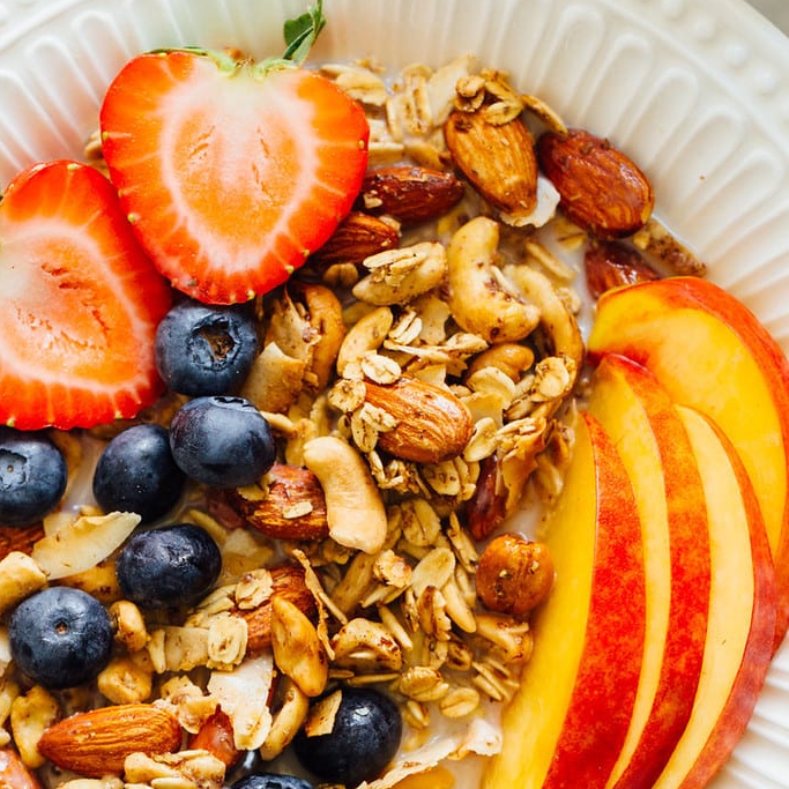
**Question:** What's the camera depth reading for the cashew nut @ (x=484, y=287), in cm?
**Answer:** approx. 34.1cm

**Question:** Depth of the roasted almond @ (x=109, y=738) from the viewer, in cm?
**Answer:** approx. 33.6cm

**Question:** How far from the nectarine slice @ (x=664, y=581) is the cashew nut @ (x=484, y=287), in cm?
**Answer:** approx. 5.6cm

**Question:** Depth to the nectarine slice @ (x=664, y=581), please. [cm]
**Answer:** approx. 32.7cm

